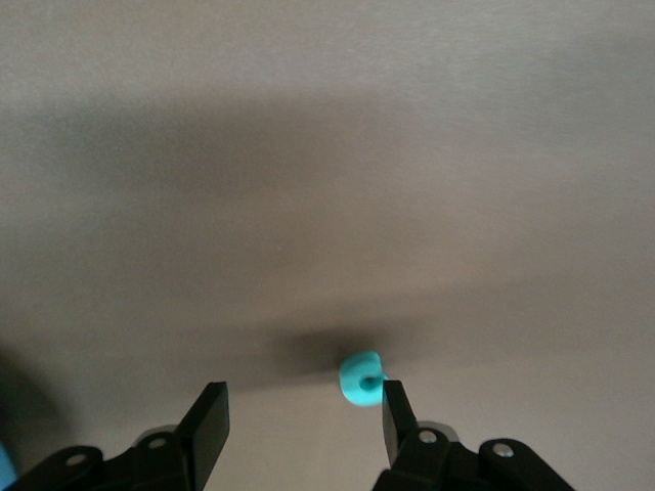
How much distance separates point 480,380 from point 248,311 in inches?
4.65

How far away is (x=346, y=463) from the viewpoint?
213 mm

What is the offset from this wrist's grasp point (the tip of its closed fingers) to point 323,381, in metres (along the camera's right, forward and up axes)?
(0.007, 0.027, -0.001)

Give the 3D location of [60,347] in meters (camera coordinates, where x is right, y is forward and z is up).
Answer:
(-0.122, 0.177, -0.044)

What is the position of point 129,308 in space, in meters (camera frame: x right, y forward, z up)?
(-0.088, 0.172, -0.025)

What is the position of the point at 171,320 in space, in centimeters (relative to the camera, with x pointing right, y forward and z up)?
(-7.0, 17.5, -3.1)

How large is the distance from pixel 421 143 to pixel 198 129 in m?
0.08

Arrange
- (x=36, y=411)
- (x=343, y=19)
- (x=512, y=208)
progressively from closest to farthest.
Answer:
(x=343, y=19)
(x=512, y=208)
(x=36, y=411)

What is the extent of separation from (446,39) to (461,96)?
2.0 cm

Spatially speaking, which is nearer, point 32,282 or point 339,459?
point 32,282

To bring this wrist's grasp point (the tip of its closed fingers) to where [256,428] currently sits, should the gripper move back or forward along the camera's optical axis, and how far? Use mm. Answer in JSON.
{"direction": "forward", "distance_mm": 36}

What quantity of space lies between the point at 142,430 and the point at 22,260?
9.9 centimetres

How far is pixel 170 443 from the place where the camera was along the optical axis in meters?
0.11

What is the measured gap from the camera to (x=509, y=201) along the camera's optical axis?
0.16 meters

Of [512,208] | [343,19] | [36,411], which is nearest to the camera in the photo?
[343,19]

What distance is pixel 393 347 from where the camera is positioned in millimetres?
185

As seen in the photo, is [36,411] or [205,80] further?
[36,411]

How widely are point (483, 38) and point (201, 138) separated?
107 mm

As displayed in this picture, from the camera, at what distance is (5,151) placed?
146 mm

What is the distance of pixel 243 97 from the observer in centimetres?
14.2

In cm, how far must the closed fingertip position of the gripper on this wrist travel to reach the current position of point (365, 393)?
3.3

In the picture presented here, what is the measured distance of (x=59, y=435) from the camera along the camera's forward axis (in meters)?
0.20

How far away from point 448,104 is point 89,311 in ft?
0.56

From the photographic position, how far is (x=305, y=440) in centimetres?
20.5

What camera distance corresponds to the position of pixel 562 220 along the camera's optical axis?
0.17 metres

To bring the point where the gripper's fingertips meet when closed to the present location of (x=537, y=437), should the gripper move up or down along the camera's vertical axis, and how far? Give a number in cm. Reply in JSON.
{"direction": "down", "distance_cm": 3.9}

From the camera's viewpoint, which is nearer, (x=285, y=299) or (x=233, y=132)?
(x=233, y=132)
